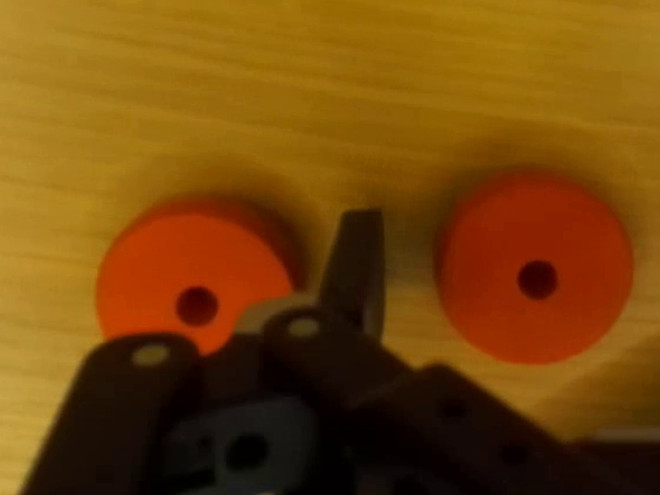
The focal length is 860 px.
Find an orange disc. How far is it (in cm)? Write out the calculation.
Position in the image: (536, 249)
Edge pixels: (437, 267), (632, 267)
Size in pixels = 632 − 437 = 195 px
Real size ≈ 3.5 cm
Depth = focal length × real size ÷ size in pixels = 860 × 3.5 ÷ 195 = 15.4 cm
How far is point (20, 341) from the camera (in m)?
0.163
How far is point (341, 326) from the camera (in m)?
0.115
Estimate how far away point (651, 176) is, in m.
0.164
